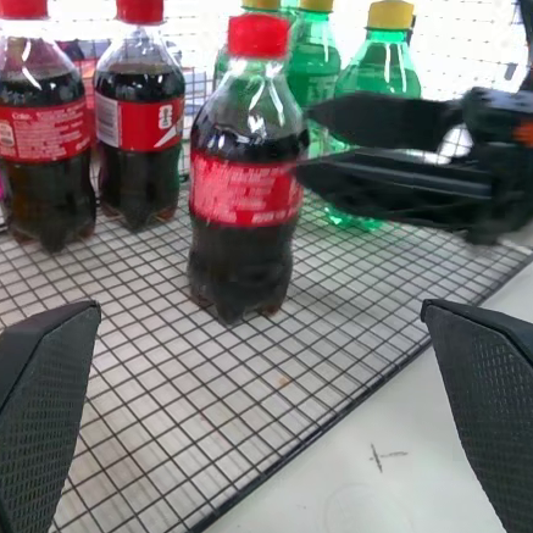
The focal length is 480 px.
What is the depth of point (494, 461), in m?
0.077
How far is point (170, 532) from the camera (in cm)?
17.8
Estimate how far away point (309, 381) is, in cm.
24.5
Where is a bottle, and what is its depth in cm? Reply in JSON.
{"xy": [249, 134], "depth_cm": 21.9}
